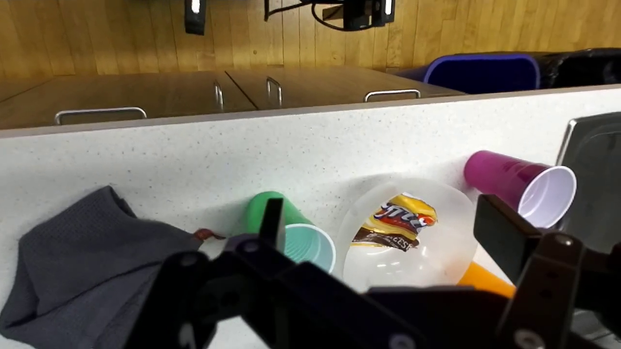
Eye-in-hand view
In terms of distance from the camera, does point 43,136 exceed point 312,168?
no
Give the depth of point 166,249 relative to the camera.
423 mm
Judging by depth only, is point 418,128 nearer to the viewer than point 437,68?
yes
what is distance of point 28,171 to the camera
361 mm
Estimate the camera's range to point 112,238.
388 mm
